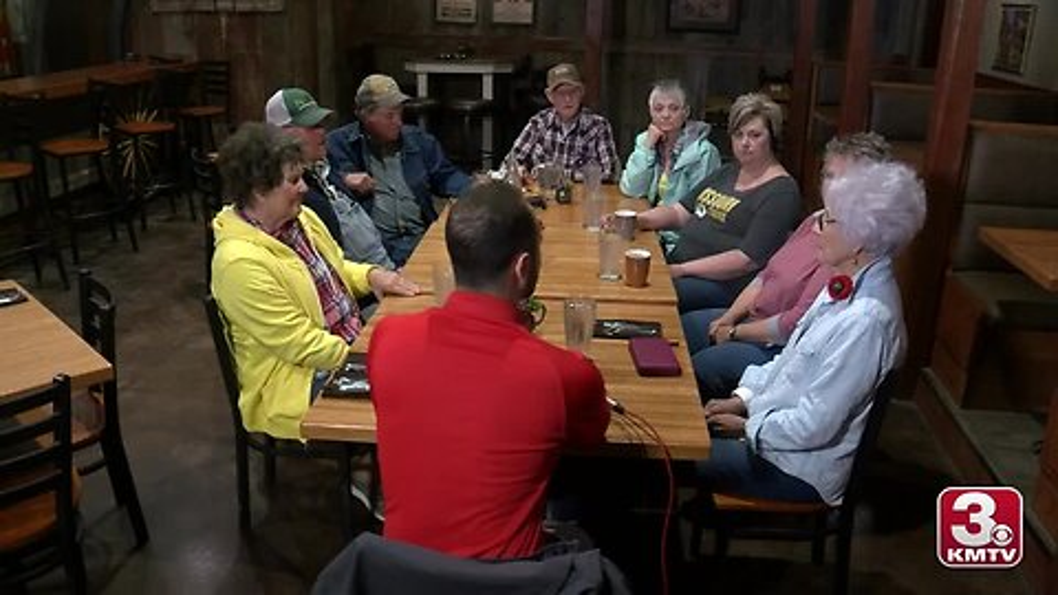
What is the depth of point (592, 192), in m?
3.398
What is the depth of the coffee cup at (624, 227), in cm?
316.6
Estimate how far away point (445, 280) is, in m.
2.436
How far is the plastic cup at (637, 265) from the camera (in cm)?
266.7
